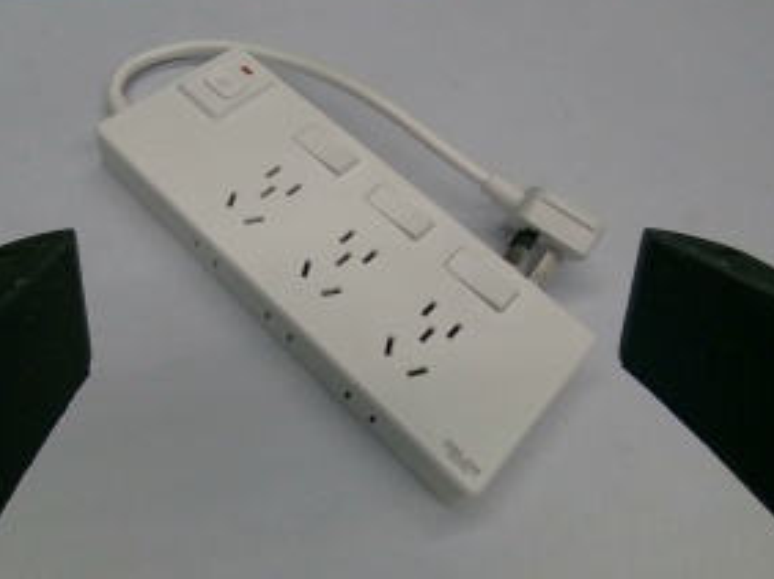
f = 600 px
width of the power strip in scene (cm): 8.8
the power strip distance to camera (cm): 23.3
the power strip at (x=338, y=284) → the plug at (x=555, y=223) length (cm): 9.6
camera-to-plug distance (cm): 25.0
